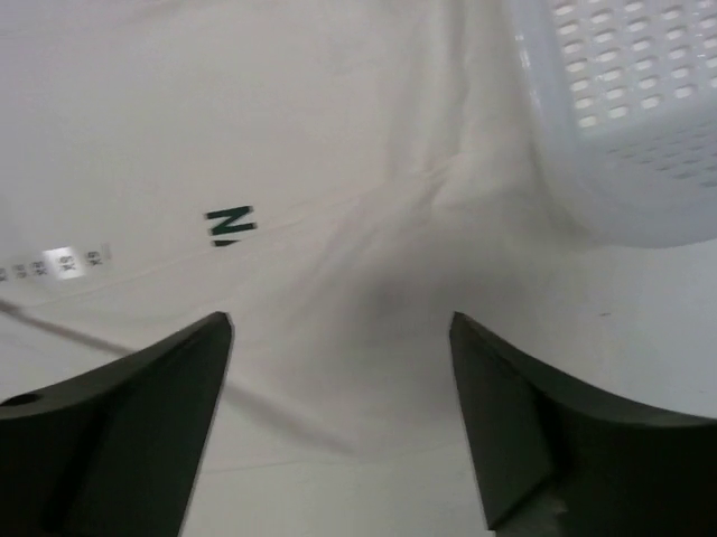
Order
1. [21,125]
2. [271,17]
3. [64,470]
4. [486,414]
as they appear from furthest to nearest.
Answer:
[21,125] > [271,17] > [486,414] > [64,470]

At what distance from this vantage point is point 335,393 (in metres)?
0.278

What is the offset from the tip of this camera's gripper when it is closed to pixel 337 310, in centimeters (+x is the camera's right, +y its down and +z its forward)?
(-0.7, 0.5, 11.8)

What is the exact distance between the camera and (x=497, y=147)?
0.781ft

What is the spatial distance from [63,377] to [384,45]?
301mm

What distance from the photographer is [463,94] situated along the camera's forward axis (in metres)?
0.235

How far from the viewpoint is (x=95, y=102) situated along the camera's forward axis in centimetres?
26.0

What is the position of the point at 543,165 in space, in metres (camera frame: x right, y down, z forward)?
(0.101, -0.060, 0.237)

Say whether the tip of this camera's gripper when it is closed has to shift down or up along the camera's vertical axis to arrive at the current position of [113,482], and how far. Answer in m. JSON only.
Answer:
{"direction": "down", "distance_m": 0.021}

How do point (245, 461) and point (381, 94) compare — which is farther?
point (245, 461)

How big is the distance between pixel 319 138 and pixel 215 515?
0.266m

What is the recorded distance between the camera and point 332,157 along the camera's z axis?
0.820ft

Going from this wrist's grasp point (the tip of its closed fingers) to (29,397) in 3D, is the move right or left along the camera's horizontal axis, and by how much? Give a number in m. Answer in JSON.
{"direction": "left", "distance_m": 0.052}

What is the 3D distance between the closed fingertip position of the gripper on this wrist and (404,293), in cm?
11.6

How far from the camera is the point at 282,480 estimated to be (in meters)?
0.295

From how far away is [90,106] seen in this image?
0.261 m

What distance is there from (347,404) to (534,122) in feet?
0.650

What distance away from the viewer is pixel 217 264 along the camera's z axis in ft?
0.889

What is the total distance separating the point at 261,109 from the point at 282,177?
40 mm

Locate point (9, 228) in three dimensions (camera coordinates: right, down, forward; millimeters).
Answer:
(-229, -30, 284)

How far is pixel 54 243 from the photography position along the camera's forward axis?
282 mm

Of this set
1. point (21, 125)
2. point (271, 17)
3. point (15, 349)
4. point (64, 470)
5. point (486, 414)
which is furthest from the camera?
point (15, 349)

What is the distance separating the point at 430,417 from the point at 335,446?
6.6 centimetres

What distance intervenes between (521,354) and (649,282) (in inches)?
7.24

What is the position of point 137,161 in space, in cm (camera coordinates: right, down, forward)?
(-13.5, -6.9, 26.4)

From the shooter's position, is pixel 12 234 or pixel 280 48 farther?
pixel 12 234

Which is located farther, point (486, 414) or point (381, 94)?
point (381, 94)
